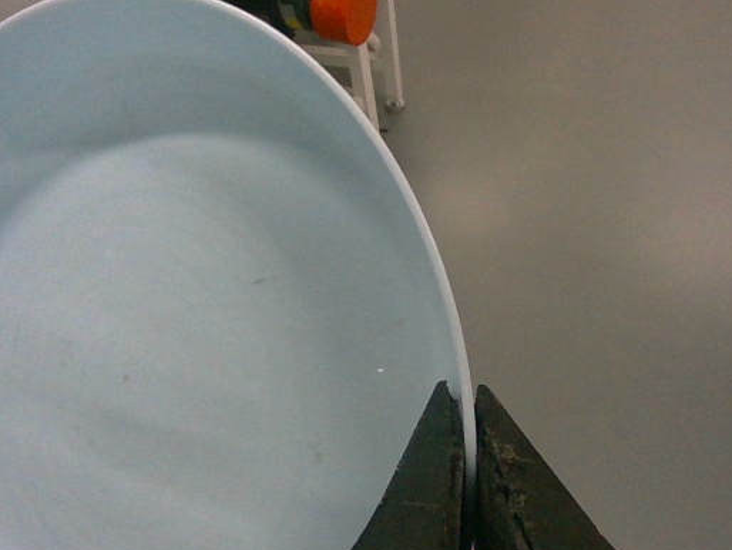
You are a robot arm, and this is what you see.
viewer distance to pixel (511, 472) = 0.074 m
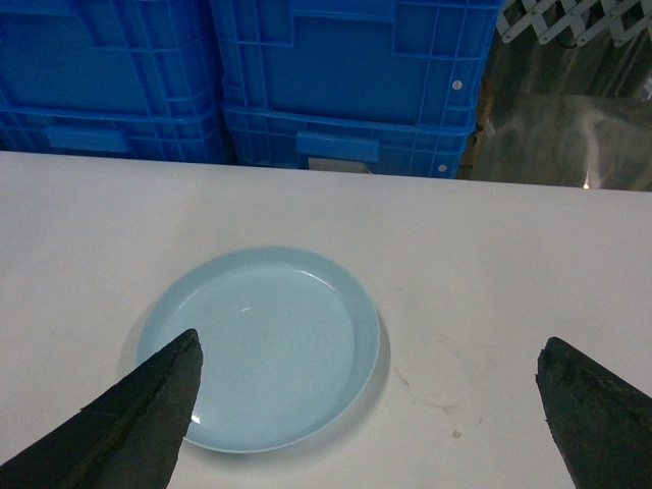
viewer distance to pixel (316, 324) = 0.344 m
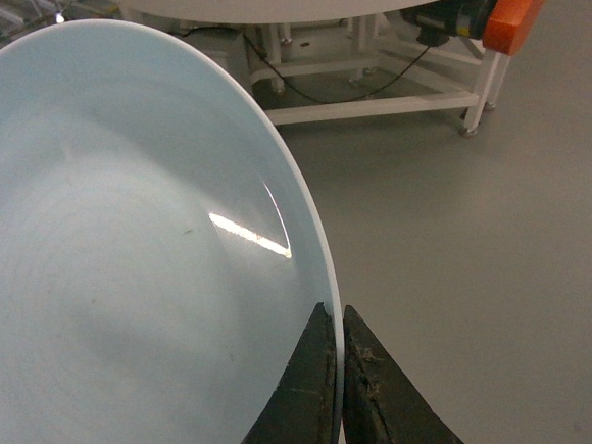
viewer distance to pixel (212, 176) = 0.121 m
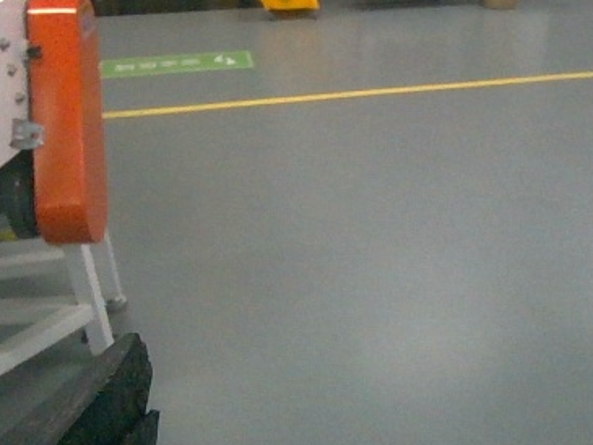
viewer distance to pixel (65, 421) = 0.083 m
